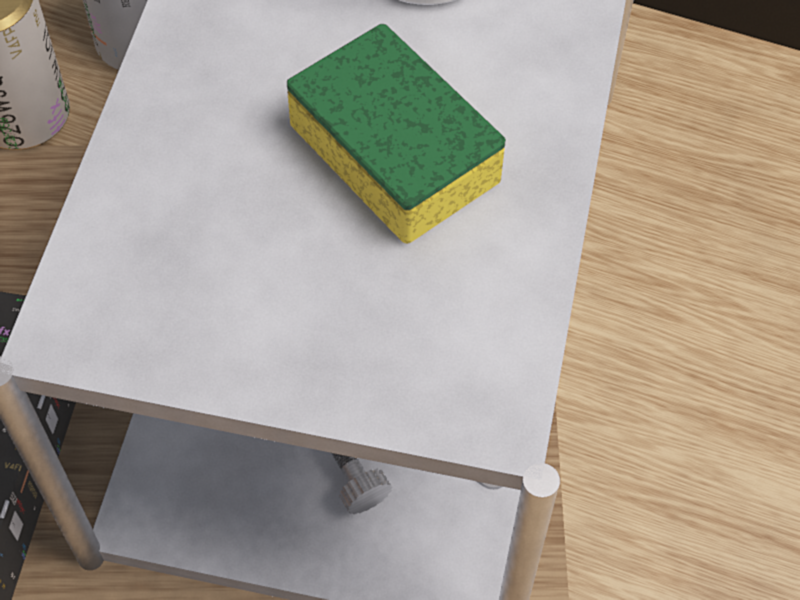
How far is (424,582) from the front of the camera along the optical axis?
786mm

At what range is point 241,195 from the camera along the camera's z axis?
0.661m

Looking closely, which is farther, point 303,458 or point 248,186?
point 303,458

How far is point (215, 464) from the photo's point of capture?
82.2cm

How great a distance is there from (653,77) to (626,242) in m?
0.143

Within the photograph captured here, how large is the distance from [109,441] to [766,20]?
0.581 m

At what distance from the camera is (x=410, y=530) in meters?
0.802

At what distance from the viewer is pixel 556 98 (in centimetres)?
69.2

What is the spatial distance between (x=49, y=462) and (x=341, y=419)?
0.170 meters

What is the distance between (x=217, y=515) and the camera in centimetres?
80.6

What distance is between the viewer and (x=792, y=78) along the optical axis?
3.263 ft

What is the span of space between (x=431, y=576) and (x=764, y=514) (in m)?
0.202

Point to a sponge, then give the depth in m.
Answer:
(395, 132), 0.638 m

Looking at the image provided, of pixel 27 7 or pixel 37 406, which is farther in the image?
pixel 27 7

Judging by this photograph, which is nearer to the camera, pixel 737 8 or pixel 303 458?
pixel 303 458

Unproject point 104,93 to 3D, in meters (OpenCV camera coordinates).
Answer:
(-0.207, -0.145, 0.984)

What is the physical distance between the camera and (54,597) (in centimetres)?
79.6

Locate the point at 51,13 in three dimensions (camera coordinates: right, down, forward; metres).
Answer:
(-0.254, -0.209, 1.021)
